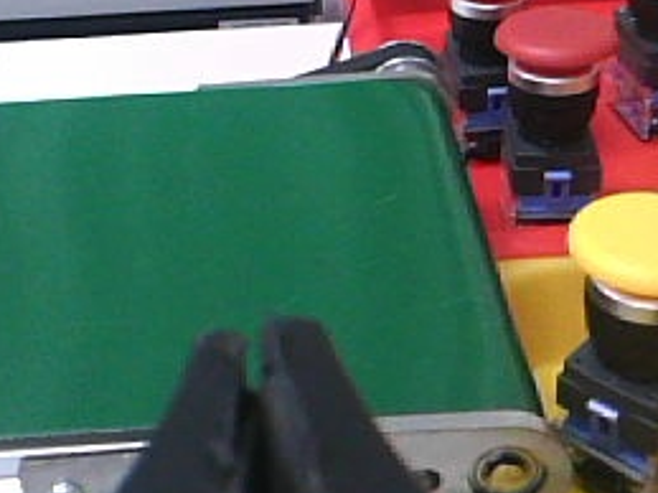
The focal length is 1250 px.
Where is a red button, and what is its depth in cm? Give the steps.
Location: (550, 41)
Endpoints: (496, 40), (616, 40)
Apparent span = 616 − 496 = 120 px
Physical span ≈ 3.6 cm
Distance from the camera = focal length × physical span / apparent span = 1250 × 3.6 / 120 = 37.5 cm
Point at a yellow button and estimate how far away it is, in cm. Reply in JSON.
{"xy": [651, 245], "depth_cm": 29.4}
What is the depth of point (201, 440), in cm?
9.0
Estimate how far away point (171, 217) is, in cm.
33.2
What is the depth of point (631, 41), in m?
0.471
